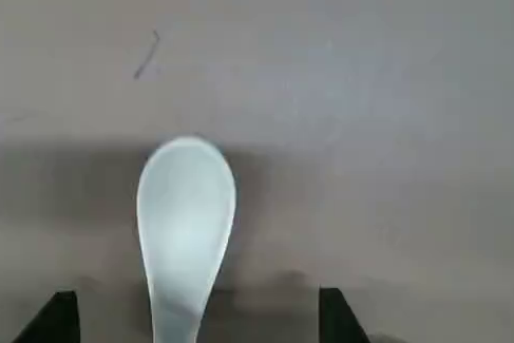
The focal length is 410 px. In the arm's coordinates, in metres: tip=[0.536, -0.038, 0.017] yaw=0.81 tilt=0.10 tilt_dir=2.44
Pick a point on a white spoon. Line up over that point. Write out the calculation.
White spoon: pixel (187, 185)
Going straight down, the gripper lands at: (202, 293)
Offset right in the image ~ -0.004 m
Offset up in the image ~ 0.043 m
Image right, in the arm's axes = (cos(yaw), sin(yaw)) = (cos(0.81), sin(0.81)) = (0.689, 0.724)
Image up, in the arm's axes = (-sin(yaw), cos(yaw)) = (-0.724, 0.689)
Move = offset right * image right + offset up * image up = -0.004 * (0.689, 0.724) + 0.043 * (-0.724, 0.689) = (-0.034, 0.027) m
Target = tip + move = (0.536, -0.038) + (-0.034, 0.027) = (0.502, -0.011) m
Length of the move = sqrt((-0.034)**2 + 0.027**2) = 0.043 m
Lined up before moving (within 0.02 m)? 0.043 >= 0.02, so no
